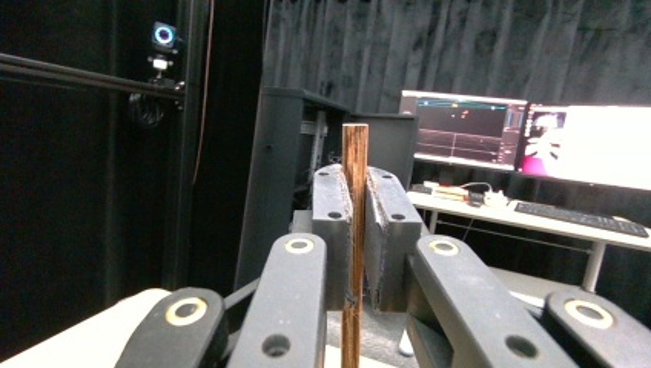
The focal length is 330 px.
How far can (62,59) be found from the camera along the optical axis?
1020mm

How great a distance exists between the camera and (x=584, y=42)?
1.651 metres

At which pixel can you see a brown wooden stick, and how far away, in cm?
(353, 177), 10.1 cm

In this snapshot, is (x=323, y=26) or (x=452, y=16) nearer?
(x=452, y=16)

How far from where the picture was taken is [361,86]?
6.807ft

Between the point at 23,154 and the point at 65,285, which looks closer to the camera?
the point at 23,154

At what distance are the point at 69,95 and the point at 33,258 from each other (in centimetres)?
52.9

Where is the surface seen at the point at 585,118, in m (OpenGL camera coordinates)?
(1.146, 0.286, -1.451)

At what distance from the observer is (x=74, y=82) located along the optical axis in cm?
100.2

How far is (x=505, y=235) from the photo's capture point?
1.717 metres

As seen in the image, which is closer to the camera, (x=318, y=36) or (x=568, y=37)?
(x=568, y=37)

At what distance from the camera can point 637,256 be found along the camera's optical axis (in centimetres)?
164.3

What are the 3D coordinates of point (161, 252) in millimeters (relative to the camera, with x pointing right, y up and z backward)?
(-735, -310, -1504)

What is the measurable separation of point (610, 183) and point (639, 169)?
105 millimetres

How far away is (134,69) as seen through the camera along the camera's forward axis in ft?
3.998

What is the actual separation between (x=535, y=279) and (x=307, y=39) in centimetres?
191.9

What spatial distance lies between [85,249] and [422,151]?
1543 mm

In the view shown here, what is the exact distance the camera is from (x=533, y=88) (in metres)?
1.743
